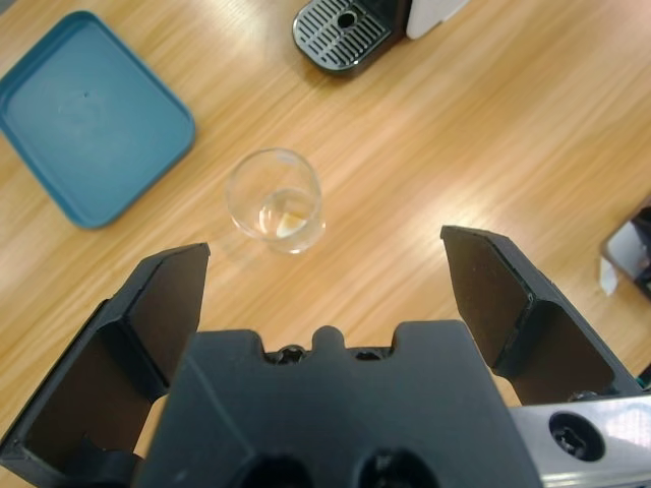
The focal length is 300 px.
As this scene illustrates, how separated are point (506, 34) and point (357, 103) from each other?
171 millimetres

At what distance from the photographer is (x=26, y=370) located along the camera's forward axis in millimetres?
306

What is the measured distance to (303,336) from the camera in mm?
293

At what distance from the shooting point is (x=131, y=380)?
7.8cm

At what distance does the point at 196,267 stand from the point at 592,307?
0.34 meters

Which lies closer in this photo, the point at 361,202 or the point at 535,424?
the point at 535,424

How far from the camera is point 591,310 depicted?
0.911ft

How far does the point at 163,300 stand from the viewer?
8.7cm

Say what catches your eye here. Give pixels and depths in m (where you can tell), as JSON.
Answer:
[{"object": "glass", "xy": [275, 199]}, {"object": "blue tray", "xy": [86, 116], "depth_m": 0.327}]

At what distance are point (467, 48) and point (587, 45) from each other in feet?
0.41

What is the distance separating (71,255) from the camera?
0.32 meters

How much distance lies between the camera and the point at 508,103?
30.2 cm

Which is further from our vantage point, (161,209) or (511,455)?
(161,209)

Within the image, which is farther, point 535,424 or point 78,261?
point 78,261

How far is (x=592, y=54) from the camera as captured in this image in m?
0.30

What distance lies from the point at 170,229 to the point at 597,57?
1.564 feet

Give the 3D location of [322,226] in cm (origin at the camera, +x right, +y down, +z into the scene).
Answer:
(-0.9, -3.7, 30.1)

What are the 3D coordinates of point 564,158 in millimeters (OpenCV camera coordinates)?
(227, -103, 293)
